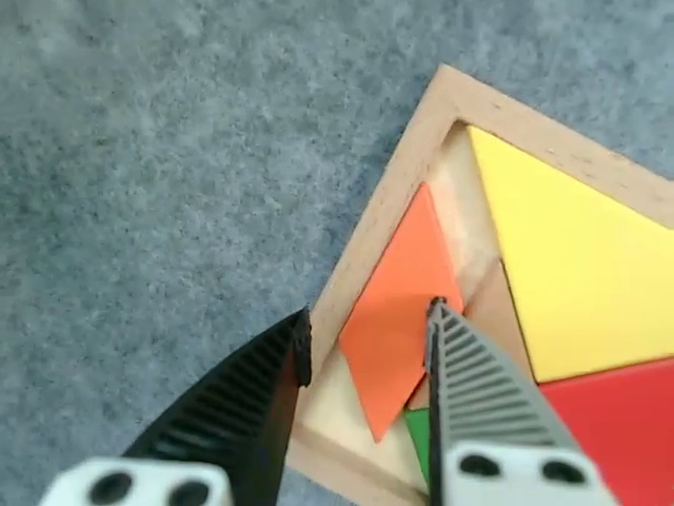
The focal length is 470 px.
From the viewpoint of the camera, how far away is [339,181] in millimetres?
132

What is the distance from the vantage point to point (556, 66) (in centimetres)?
11.7

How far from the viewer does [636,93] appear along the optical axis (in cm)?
11.6

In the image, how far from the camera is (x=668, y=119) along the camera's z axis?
0.116 metres

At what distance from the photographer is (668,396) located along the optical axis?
12.1 cm

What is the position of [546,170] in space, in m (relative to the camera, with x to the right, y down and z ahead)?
(0.051, -0.020, 0.115)

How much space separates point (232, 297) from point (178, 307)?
0.73 inches

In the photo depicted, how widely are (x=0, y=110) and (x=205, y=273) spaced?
0.263 feet

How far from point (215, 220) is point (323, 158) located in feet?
0.123

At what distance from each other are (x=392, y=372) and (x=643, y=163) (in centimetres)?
8.4

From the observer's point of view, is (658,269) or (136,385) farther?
(136,385)

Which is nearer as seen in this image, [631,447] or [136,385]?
[631,447]

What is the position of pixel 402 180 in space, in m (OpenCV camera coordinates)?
(0.017, -0.019, 0.123)

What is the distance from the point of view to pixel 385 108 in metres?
0.126

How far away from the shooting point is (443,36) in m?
0.120

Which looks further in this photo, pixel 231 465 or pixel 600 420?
pixel 600 420

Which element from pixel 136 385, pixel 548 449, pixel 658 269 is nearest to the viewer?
pixel 548 449

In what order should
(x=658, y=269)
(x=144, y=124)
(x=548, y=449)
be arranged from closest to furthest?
(x=548, y=449) → (x=658, y=269) → (x=144, y=124)

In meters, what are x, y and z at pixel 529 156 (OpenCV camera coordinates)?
(0.047, -0.024, 0.116)

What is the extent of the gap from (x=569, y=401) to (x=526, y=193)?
5.6 cm

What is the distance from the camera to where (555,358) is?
0.410ft

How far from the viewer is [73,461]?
17.1cm

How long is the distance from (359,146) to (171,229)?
0.204 feet
